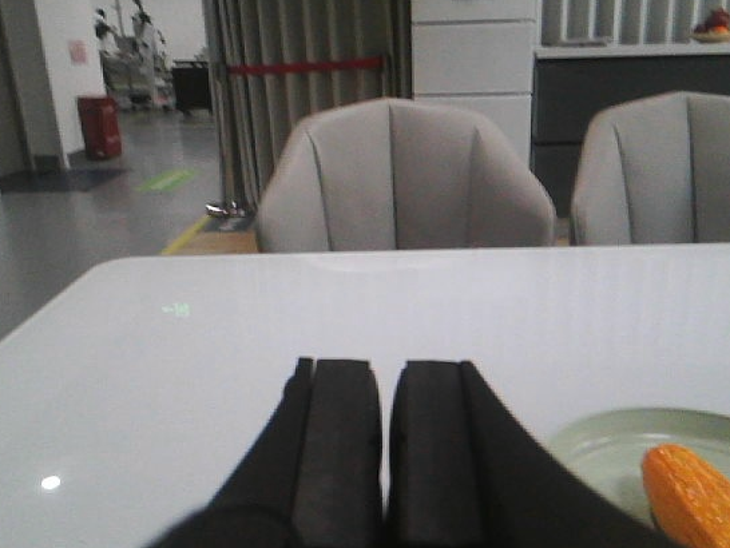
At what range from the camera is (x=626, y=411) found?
437mm

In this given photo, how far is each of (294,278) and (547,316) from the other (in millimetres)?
300

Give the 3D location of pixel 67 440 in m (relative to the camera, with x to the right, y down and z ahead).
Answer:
(-0.216, 0.121, 0.493)

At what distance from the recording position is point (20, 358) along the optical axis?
0.613m

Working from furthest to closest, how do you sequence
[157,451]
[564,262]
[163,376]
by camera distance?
[564,262] > [163,376] > [157,451]

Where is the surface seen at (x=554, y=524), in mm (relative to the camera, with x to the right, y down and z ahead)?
(19, 26, 68)

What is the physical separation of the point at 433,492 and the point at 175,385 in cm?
51.1

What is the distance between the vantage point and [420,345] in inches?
24.19

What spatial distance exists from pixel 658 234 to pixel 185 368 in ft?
2.955

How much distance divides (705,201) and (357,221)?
0.623 meters

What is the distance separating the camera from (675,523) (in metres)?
0.334

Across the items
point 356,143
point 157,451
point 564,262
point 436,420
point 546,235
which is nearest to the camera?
point 436,420

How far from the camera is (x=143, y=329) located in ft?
2.185

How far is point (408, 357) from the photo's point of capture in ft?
1.939

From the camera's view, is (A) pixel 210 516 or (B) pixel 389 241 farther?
(B) pixel 389 241

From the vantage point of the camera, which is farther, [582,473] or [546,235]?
[546,235]

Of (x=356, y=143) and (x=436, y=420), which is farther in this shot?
(x=356, y=143)

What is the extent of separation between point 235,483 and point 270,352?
1.775 feet

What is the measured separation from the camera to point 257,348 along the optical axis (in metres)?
0.621

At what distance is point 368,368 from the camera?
0.107 meters

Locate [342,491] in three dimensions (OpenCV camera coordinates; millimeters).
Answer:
(-3, 26, 80)

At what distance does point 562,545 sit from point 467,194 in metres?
1.095

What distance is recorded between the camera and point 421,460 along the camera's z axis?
0.285 feet
